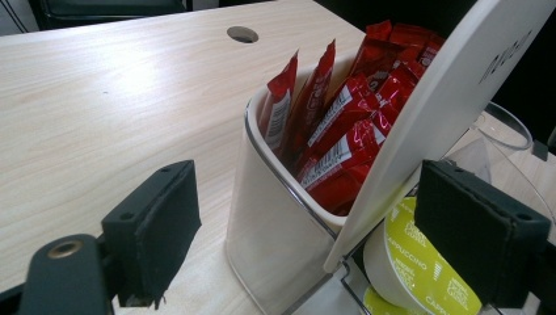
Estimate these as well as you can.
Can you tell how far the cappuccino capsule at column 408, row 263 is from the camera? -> It's about 118 mm away.
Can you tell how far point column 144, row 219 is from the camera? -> It's about 64 mm away.
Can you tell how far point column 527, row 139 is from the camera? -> It's about 266 mm away.
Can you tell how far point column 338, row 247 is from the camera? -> It's about 94 mm away.
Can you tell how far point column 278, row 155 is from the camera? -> It's about 149 mm away.
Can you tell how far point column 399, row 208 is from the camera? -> It's about 134 mm away.
